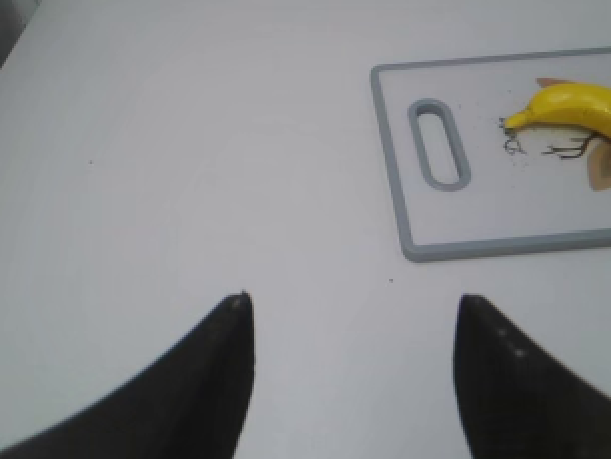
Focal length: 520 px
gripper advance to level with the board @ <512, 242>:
0.25 m
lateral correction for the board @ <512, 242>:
right
